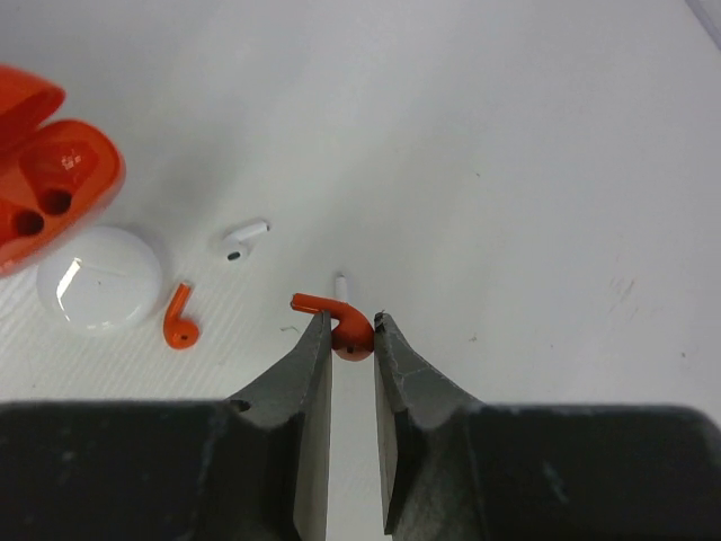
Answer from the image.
At what distance from the camera does the point at (350, 81) appear? Use cm. Number only. 25.1
From this vantage point, how far off is the point at (358, 295)? Use cm. Number only. 25.9
is the point at (174, 328) more distant from the lens than the point at (277, 464) yes
The point at (159, 74) is how far from the camera? Use cm. Number only. 21.2
